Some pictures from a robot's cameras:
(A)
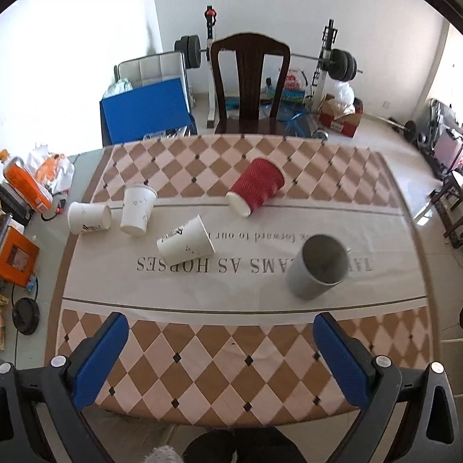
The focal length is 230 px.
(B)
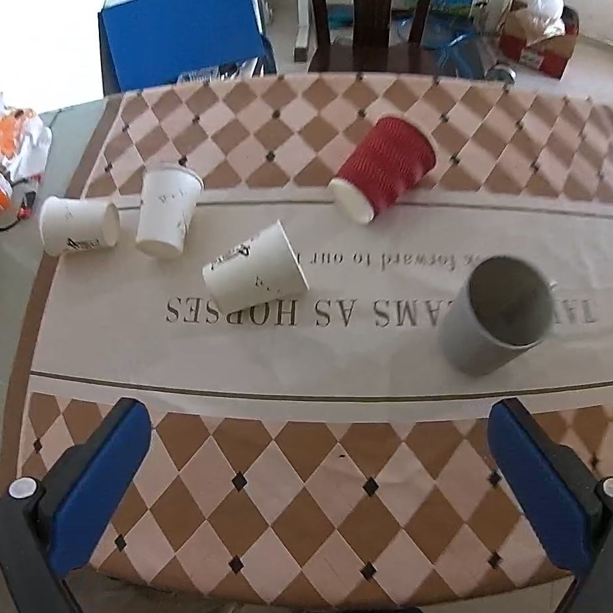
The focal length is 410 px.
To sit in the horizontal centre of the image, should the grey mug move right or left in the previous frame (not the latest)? Left
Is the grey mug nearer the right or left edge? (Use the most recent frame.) Right
